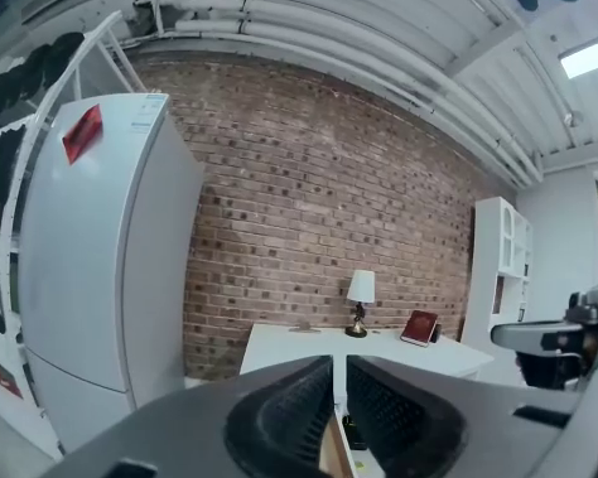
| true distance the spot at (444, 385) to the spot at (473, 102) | 194.8 cm |
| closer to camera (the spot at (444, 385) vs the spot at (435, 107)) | The spot at (444, 385) |
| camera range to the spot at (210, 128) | 108.7 cm |
